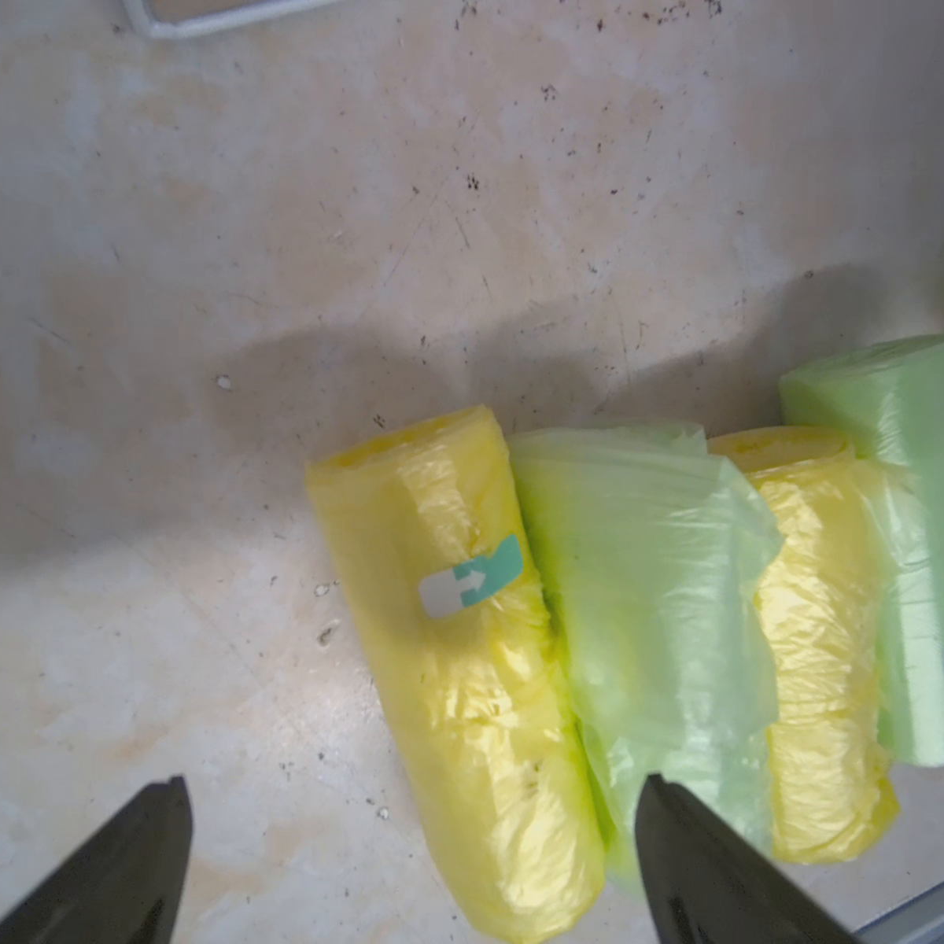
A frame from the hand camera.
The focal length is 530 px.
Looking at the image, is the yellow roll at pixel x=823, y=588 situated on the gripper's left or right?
right
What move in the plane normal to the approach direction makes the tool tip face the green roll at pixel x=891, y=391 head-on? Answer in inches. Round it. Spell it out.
five inches right; two inches up
